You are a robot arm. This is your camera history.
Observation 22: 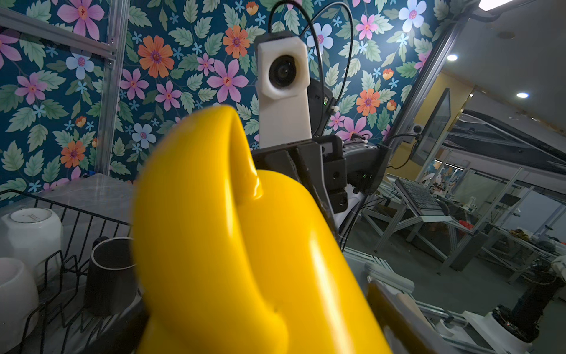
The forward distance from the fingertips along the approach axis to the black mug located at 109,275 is 6.4 inches.
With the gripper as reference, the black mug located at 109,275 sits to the left.
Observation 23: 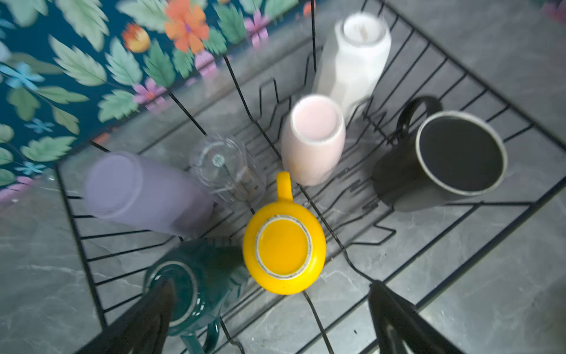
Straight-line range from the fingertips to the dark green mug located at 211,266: 4.1 inches.
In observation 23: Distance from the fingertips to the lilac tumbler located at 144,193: 5.9 inches.
